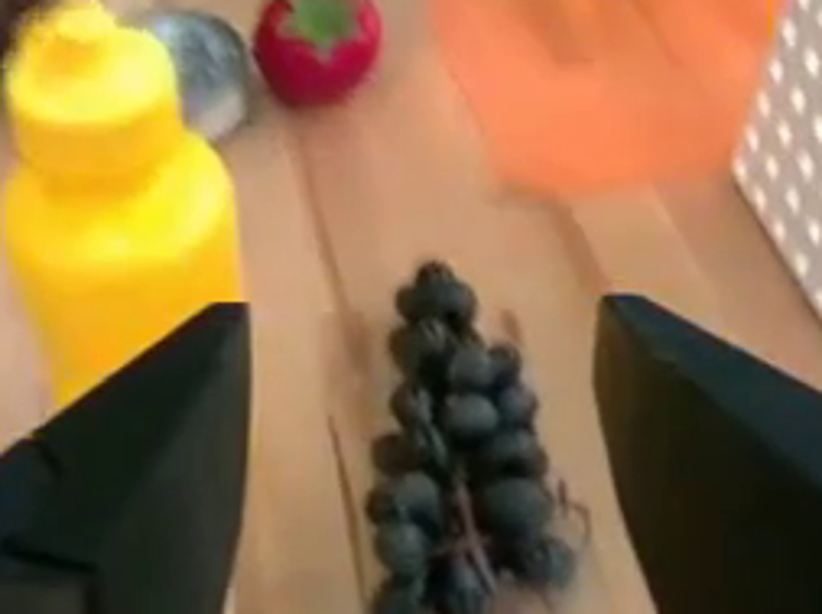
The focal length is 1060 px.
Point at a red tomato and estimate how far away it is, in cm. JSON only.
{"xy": [320, 24], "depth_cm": 52.0}
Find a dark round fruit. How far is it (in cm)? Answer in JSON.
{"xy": [469, 417], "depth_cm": 37.1}
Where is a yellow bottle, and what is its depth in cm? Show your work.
Location: (115, 206)
Opposite edges: (0, 225), (216, 154)
Size in the image = sqrt((216 - 0)^2 + (225 - 154)^2) = 227 px
Real size ≈ 6.8 cm
Distance = focal length * real size / size in the image = 1060 * 6.8 / 227 = 31.8 cm
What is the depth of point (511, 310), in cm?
45.9
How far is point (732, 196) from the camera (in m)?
0.507
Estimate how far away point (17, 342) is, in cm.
44.6
